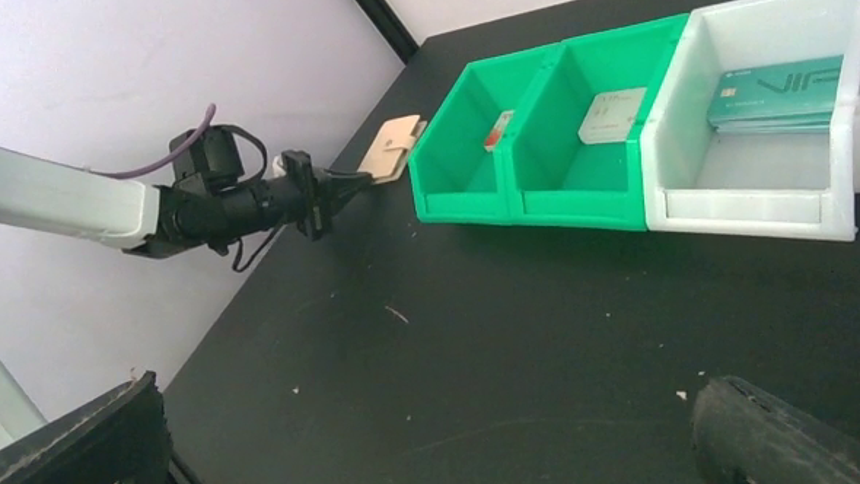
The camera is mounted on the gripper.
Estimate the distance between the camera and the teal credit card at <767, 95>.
431 mm

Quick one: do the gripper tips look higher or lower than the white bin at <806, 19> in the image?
lower

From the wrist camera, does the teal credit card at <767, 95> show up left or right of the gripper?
right

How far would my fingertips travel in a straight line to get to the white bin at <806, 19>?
449 mm

